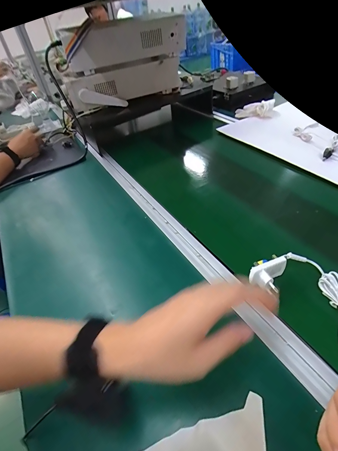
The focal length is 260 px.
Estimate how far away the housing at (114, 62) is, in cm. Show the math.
Edges: (62, 44), (186, 44)
Actual size ≈ 39.2 cm
Size in the image = 186 − 62 = 124 px
Distance from the camera = focal length × actual size / size in the image = 260 × 39.2 / 124 = 82.2 cm
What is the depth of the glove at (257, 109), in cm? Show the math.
Edges: (236, 110), (273, 109)
Actual size ≈ 13.2 cm
Size in the image = √((273 − 236)² + (110 − 109)²) = 37 px
Distance from the camera = focal length × actual size / size in the image = 260 × 13.2 / 37 = 92.8 cm
